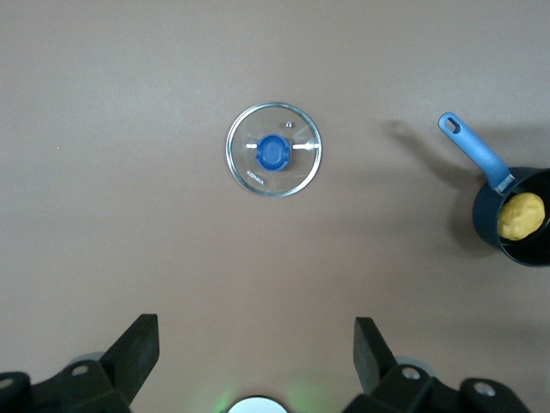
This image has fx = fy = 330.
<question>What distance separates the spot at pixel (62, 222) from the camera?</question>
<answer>about 650 mm</answer>
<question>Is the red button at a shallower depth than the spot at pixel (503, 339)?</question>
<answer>I don't see any red button in this image.</answer>
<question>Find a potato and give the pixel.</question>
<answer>(522, 216)</answer>
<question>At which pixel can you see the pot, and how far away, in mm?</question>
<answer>(483, 211), 592 mm</answer>
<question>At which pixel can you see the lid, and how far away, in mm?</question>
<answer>(296, 172), 622 mm</answer>
